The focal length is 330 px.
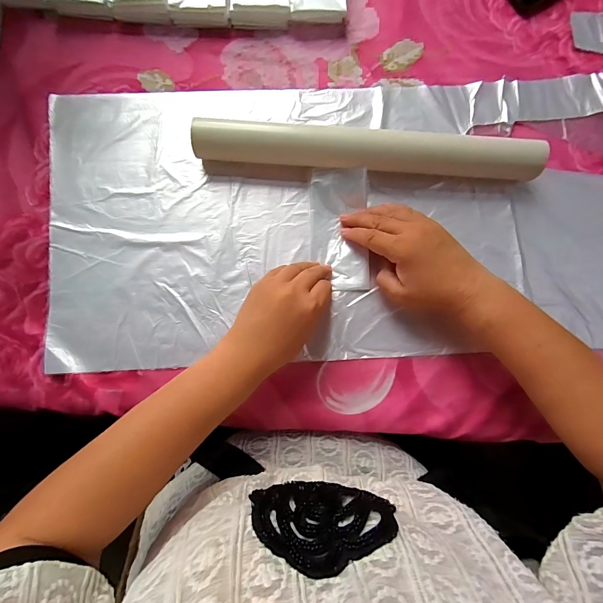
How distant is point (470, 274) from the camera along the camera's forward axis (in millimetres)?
291

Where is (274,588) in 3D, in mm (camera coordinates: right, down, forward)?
(-15, 159, 180)

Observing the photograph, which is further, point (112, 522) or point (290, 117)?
point (290, 117)

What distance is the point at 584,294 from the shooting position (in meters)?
0.34

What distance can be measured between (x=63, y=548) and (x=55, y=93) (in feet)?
1.41

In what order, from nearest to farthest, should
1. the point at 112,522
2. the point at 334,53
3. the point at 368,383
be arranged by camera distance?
the point at 112,522 < the point at 368,383 < the point at 334,53

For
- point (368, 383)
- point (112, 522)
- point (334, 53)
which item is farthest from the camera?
point (334, 53)

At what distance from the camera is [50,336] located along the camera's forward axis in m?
0.33

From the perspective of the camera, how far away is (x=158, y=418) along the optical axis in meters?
0.25

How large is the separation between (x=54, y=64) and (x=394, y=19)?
0.39m

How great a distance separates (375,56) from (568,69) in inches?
8.73

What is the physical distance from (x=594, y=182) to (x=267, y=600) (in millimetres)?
482

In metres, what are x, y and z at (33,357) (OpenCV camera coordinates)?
(-0.273, 0.057, 0.331)

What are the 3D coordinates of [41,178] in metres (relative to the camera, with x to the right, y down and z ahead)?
(-0.280, -0.133, 0.351)

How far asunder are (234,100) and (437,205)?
254mm

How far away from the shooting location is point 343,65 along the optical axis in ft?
1.22

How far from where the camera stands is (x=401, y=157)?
335 millimetres

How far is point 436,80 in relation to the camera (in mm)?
371

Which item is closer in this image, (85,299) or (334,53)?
(85,299)

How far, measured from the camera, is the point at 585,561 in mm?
219

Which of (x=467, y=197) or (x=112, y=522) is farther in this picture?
(x=467, y=197)

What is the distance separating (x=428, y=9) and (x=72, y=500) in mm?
592

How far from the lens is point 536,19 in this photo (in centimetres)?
38.3
